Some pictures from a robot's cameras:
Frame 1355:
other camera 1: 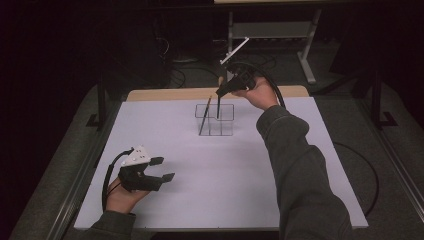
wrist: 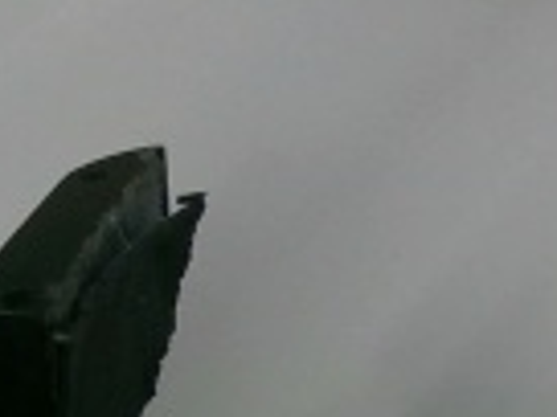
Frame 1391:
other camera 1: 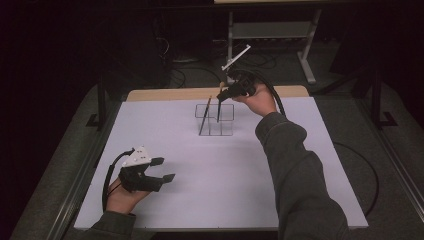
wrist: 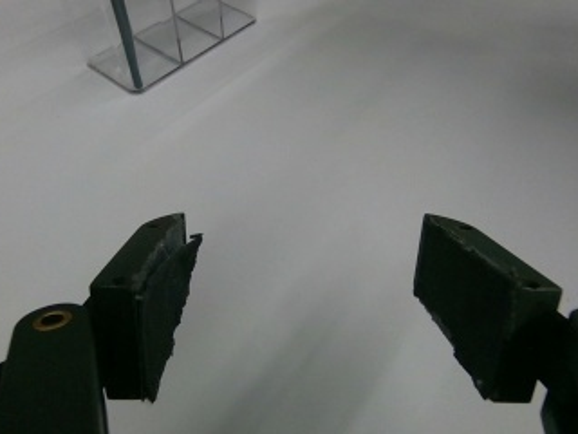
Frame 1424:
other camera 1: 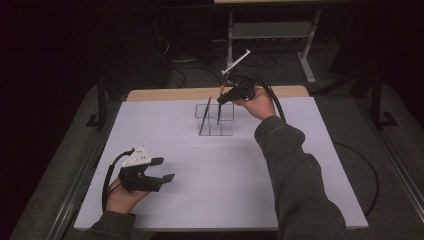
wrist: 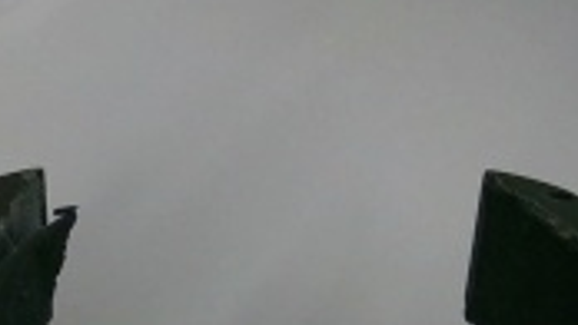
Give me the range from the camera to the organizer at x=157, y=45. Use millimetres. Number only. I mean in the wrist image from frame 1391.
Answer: 250
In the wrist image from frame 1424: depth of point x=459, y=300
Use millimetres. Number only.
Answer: 194
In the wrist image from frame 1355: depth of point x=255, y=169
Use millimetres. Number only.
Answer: 210
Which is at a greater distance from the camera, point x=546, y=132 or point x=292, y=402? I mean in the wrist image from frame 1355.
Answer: point x=546, y=132
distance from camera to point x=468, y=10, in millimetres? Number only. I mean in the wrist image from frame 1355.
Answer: 233
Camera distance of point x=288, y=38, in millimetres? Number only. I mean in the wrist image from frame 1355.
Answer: 231
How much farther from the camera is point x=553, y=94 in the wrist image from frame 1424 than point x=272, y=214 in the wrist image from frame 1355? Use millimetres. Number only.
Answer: 37
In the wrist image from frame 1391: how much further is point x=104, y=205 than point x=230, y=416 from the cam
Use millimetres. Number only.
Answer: 54
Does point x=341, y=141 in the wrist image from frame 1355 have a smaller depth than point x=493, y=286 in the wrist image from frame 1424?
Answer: Nope.
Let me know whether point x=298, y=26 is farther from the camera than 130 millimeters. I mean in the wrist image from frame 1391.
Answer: Yep.
